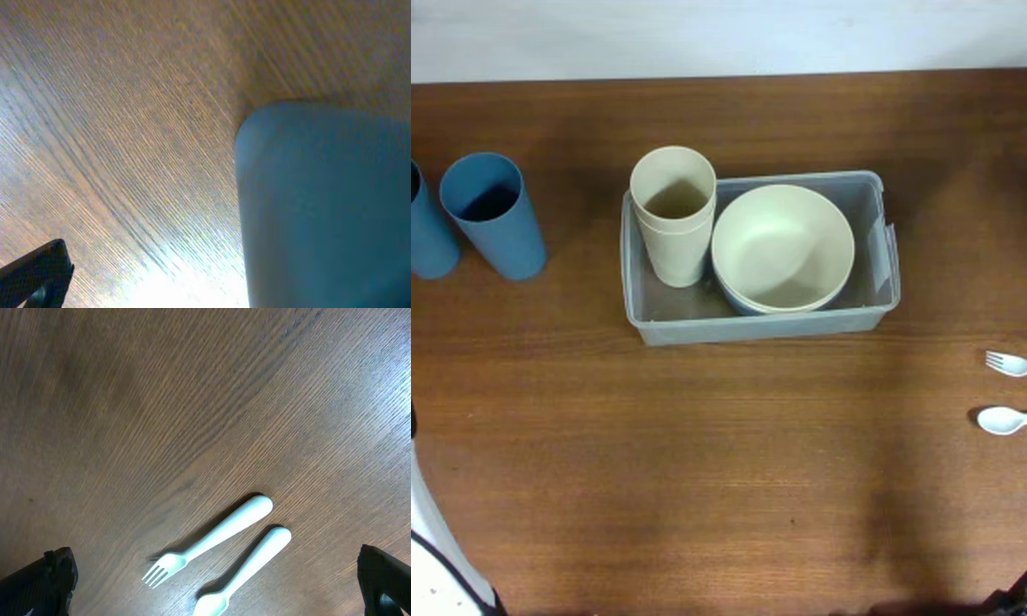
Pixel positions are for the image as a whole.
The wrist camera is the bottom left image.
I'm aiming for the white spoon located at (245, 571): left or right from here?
right

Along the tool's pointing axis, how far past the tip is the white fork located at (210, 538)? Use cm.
13.7

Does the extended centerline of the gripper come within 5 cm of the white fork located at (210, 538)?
No

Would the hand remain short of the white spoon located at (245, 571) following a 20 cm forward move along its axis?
No

